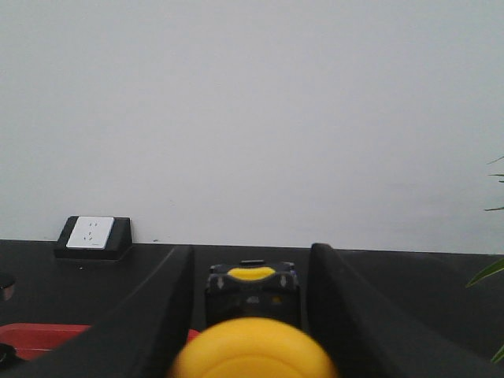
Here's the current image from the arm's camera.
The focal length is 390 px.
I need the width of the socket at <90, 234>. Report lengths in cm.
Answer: 9 cm
